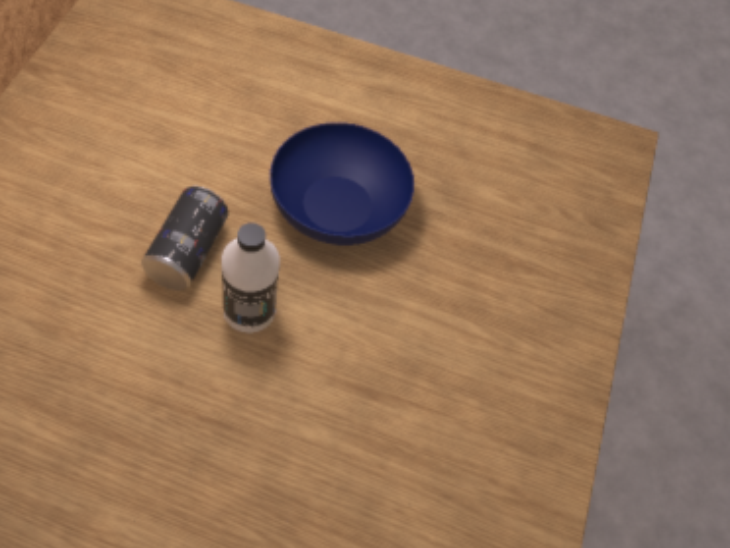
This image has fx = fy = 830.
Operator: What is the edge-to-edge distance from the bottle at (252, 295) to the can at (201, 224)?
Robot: 4.0 centimetres.
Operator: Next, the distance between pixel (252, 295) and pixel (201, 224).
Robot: 13.4 centimetres.
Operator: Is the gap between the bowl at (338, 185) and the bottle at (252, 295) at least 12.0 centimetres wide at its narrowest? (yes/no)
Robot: No.
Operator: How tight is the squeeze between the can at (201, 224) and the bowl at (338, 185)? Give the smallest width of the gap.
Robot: 5.9 centimetres.
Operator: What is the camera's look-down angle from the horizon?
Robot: 57°.
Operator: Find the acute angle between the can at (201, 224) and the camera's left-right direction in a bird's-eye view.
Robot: 71°.
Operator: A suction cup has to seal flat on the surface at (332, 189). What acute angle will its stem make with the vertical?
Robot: 0°.
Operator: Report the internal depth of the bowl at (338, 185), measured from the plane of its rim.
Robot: 5.7 centimetres.
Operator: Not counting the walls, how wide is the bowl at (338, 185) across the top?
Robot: 18.3 centimetres.
